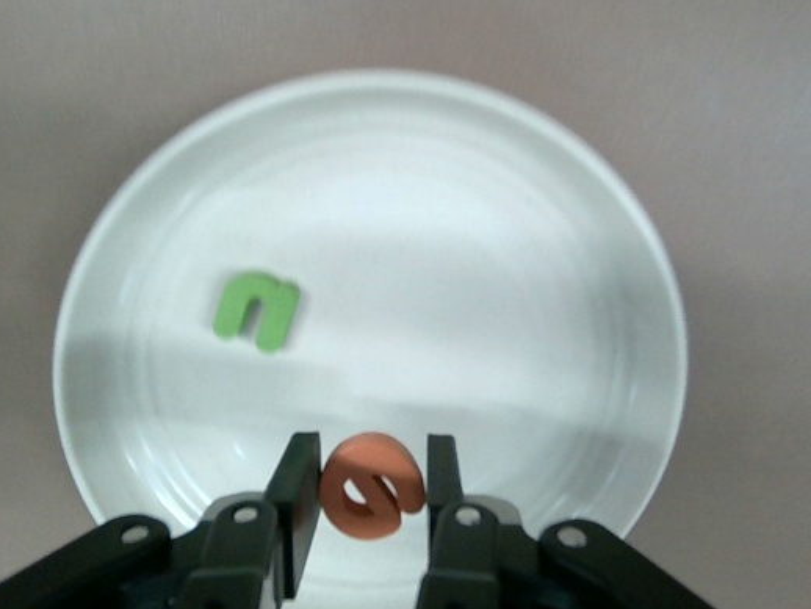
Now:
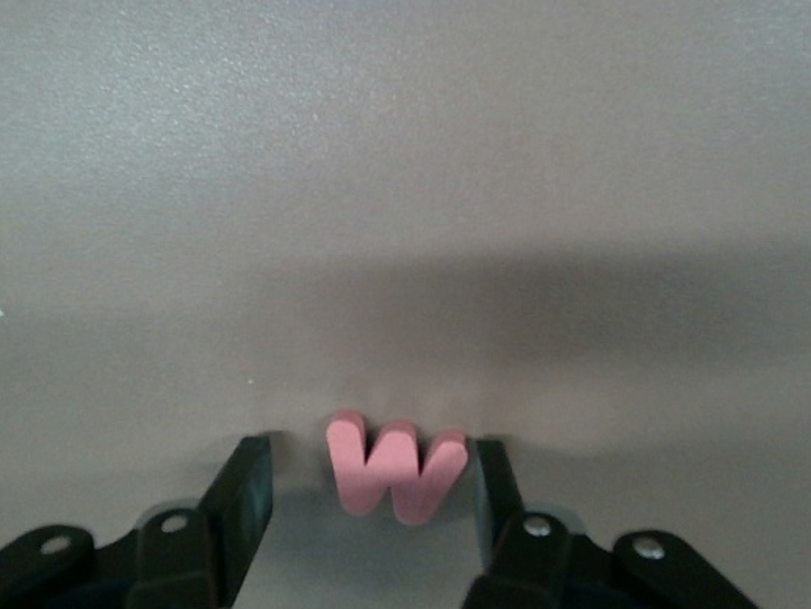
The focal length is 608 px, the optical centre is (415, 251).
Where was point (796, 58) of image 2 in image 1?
[4, 185]
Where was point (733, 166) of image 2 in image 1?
out of view
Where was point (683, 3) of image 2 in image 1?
out of view
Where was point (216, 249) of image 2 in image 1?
out of view
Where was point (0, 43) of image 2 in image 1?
out of view
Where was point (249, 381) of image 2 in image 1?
out of view
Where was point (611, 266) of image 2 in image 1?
out of view
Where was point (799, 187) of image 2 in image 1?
out of view
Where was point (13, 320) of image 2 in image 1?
out of view
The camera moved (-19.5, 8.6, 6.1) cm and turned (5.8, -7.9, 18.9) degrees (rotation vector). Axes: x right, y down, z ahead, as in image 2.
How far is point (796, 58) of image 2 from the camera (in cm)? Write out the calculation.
Same point in image 1: (4, 185)
Lens distortion: small
Corrected for the turn = (4, 185) rotated by (-5.8, 7.9, -18.9) degrees = (124, 362)
Shift in x = 124 − 796 = -672 px
Pixels from centre = 124 − 415 = -291 px
Depth = (focal length × move right − pixels from centre × move ahead) ÷ shift = (608 × (-19.5) − (-291) × 6.1) ÷ (-672) = (-11856 − (-1775.1)) ÷ (-672) = -10080.9 ÷ (-672) = 15.0 cm
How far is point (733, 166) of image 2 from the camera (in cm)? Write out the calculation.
Same point in image 1: out of view, so can't triangulate
Estimated depth ≈ 15.0 cm
